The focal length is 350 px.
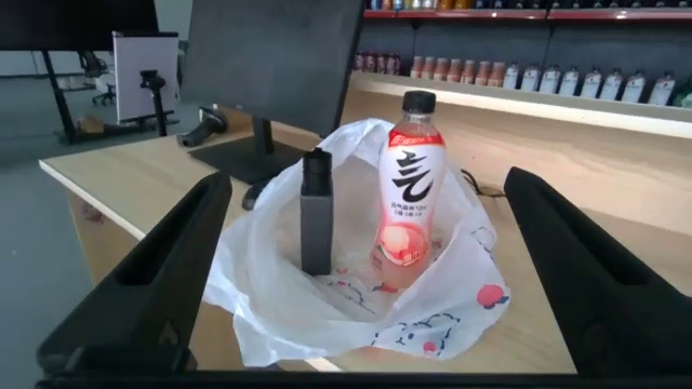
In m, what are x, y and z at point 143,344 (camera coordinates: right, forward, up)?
(-0.037, 0.065, -0.027)

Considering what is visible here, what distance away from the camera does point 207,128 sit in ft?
2.914

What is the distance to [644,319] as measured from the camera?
0.069 m

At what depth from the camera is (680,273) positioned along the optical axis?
1.519 ft

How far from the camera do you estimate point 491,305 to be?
34.4 centimetres

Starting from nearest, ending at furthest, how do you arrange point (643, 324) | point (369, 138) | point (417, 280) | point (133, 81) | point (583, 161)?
1. point (643, 324)
2. point (417, 280)
3. point (369, 138)
4. point (583, 161)
5. point (133, 81)

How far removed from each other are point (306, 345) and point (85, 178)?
59.9 centimetres

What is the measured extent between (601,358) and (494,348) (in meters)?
0.288

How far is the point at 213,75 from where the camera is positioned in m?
0.773

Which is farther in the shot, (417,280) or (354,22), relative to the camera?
(354,22)

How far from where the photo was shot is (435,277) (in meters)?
0.361

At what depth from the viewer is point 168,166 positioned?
2.351ft

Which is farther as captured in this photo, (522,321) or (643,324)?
(522,321)

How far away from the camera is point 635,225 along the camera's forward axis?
1.884ft

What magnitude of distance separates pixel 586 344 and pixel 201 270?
0.321 feet

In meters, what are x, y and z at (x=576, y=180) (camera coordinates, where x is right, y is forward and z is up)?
(0.401, 0.604, 0.027)

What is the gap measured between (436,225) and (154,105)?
109.4 cm

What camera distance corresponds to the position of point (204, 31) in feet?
2.614

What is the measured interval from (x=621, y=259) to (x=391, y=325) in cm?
24.9

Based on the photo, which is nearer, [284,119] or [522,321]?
[522,321]

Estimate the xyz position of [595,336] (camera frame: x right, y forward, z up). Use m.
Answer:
(0.057, 0.080, -0.032)

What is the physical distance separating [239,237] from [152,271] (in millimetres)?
276

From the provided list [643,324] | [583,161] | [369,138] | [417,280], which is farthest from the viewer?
[583,161]
